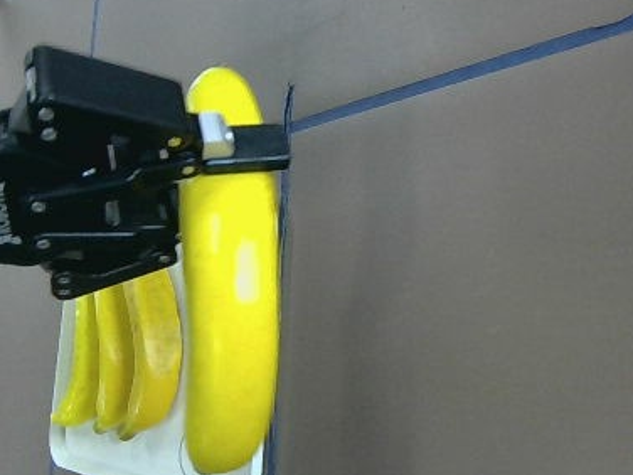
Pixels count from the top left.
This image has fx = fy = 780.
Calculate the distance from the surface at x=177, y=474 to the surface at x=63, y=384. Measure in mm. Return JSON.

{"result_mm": 262}

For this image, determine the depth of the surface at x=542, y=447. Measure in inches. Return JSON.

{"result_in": 17.0}

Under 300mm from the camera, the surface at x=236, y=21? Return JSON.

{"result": false}

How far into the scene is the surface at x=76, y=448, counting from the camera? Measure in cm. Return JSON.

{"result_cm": 87.2}

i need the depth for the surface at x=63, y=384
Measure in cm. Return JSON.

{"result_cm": 92.0}

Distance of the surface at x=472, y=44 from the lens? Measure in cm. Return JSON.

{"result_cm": 50.8}

